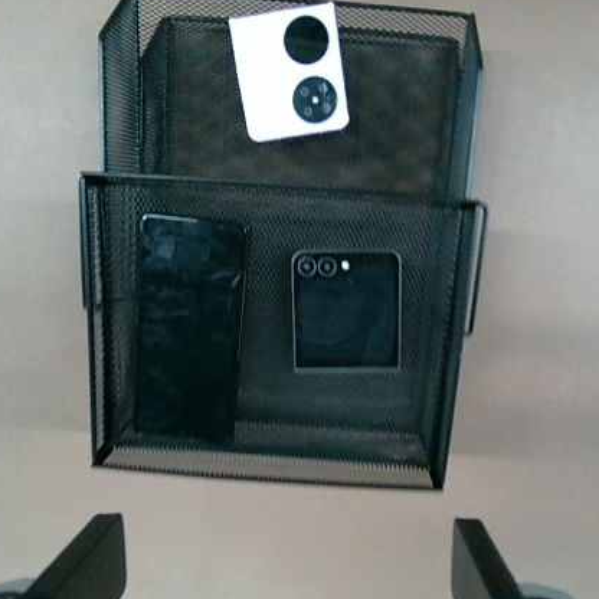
Which side edge of the image does the black flip phone located at (344, 290) manage to be nearer to than the long slim black phone located at (193, 258), left or right? right
Would swinging the camera right bring the long slim black phone located at (193, 258) closer to the middle of the image? no
